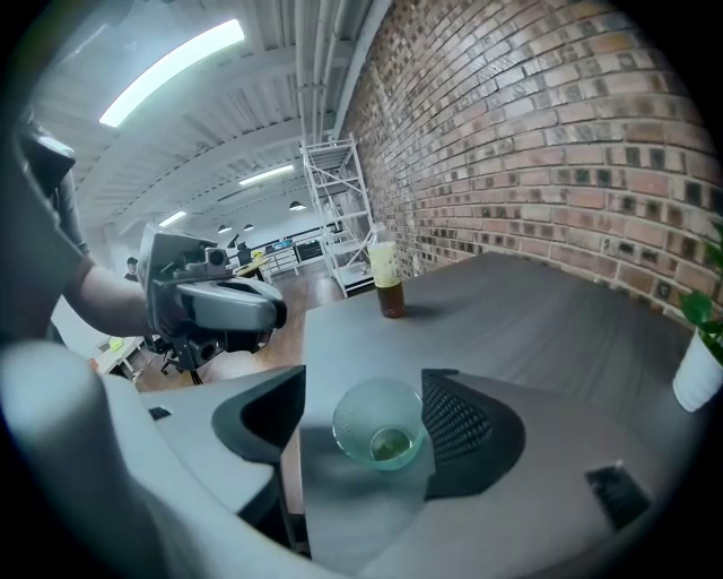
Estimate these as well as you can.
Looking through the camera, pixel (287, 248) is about 3.84 meters away.
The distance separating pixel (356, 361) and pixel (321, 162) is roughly 2.56 meters.
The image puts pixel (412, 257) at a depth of 1.42 meters.
